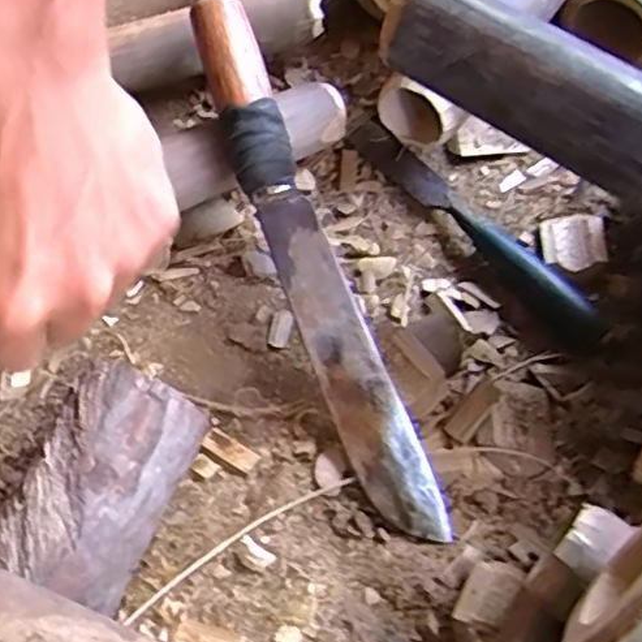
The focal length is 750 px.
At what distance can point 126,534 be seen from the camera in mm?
356

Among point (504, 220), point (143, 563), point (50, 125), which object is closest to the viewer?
point (50, 125)

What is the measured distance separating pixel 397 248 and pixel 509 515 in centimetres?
18.4

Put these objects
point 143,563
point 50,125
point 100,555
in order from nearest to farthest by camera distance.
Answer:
point 50,125
point 100,555
point 143,563

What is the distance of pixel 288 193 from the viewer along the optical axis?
0.438 meters

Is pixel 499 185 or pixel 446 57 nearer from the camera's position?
pixel 446 57

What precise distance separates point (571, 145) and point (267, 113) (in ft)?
0.569

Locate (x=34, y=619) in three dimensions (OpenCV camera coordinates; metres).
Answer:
(-0.108, 0.113, 0.282)

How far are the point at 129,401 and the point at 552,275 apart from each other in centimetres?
27.4

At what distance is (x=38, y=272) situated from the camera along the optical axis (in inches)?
9.29

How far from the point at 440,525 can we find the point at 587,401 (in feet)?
0.397

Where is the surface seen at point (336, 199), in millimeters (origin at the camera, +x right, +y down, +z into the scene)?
(11, -83, 514)

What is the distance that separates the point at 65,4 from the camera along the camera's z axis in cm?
22.4

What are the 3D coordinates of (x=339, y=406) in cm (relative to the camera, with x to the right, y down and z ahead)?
(1.0, 4.7, 41.4)

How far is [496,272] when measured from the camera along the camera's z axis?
49.9cm

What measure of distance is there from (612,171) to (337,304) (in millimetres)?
158

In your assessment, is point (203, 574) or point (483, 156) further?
point (483, 156)

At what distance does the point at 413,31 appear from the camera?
0.381 meters

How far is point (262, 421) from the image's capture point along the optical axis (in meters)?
0.430

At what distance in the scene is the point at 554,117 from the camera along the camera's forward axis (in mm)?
367

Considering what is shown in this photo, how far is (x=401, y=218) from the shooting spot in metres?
0.510

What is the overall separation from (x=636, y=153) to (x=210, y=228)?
0.253 m

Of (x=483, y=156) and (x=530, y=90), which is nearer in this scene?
(x=530, y=90)
